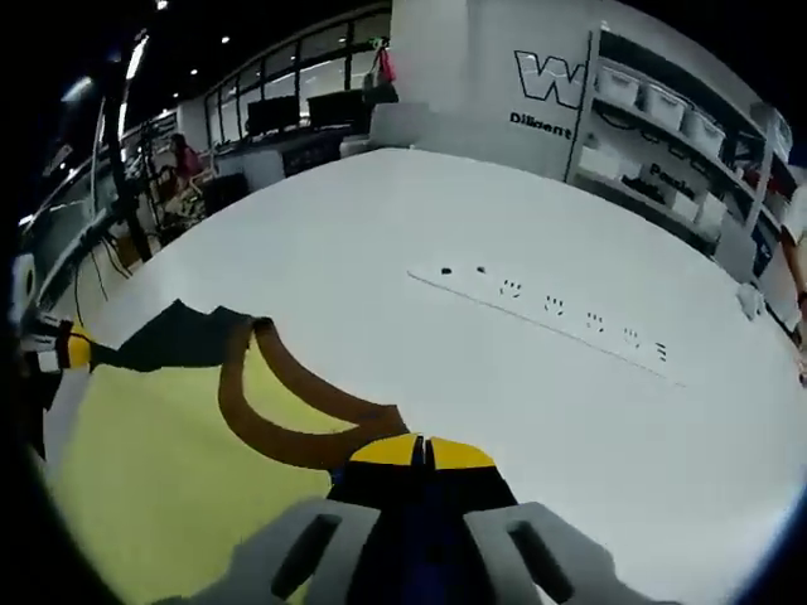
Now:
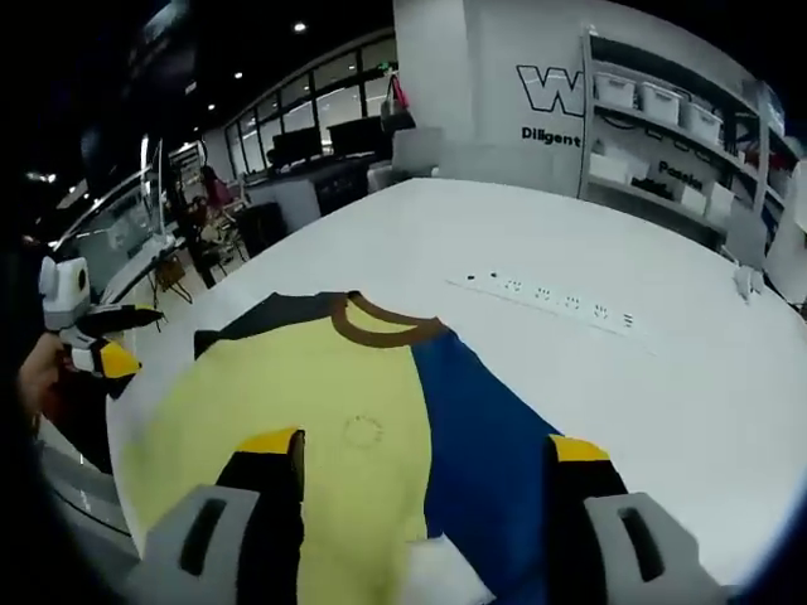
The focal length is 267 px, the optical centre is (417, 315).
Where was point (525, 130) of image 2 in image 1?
[513, 115]
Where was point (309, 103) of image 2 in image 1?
[293, 74]
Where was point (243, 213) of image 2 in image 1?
[211, 184]
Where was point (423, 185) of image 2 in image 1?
[398, 156]
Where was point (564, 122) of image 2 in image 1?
[556, 113]
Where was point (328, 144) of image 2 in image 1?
[306, 116]
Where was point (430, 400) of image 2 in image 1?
hidden
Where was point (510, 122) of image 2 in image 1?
[499, 106]
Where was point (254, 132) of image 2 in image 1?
[233, 101]
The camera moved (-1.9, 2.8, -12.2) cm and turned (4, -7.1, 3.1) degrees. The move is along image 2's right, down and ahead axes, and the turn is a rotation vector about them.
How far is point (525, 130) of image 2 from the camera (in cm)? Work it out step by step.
Same point in image 1: (513, 115)
Lens distortion: too large to triangulate
Depth by eye ≈ 179.4 cm
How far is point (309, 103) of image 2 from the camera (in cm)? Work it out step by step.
Same point in image 1: (293, 74)
Lens distortion: too large to triangulate
Depth by eye ≈ 300.7 cm
